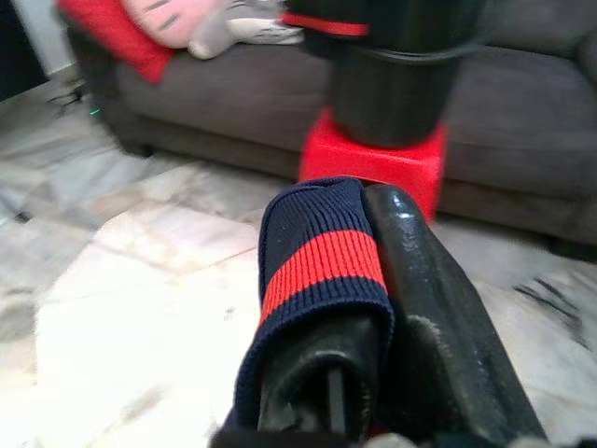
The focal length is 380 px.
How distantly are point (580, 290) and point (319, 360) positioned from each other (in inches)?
48.98

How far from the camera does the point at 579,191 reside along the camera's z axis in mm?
937

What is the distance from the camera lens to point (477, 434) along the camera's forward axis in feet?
0.211

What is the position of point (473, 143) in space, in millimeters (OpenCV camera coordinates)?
(434, -194, 938)

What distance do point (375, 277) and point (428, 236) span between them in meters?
0.014

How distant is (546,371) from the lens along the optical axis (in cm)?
87.1

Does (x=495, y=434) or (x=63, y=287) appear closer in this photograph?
(x=495, y=434)

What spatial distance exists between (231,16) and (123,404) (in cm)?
105.2

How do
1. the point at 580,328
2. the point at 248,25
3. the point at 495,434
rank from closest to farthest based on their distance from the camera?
the point at 495,434
the point at 580,328
the point at 248,25

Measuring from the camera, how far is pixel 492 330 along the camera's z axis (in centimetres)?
7.4

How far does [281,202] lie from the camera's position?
8.1cm

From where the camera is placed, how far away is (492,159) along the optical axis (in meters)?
0.945

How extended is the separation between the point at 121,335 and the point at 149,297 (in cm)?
12.0

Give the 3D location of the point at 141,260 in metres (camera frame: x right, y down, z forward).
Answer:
(-0.462, 0.116, 1.102)

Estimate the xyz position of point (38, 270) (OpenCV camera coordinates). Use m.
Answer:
(-0.743, 0.139, 1.071)

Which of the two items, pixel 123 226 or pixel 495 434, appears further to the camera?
pixel 123 226

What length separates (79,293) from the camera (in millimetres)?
1013

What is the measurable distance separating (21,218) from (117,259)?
1.321 feet

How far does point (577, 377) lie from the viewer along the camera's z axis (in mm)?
862

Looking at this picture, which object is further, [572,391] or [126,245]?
[126,245]

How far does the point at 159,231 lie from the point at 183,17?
2.090 feet

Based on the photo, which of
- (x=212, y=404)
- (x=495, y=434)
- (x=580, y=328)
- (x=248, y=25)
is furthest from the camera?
(x=248, y=25)

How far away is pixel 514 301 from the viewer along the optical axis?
100.8 centimetres
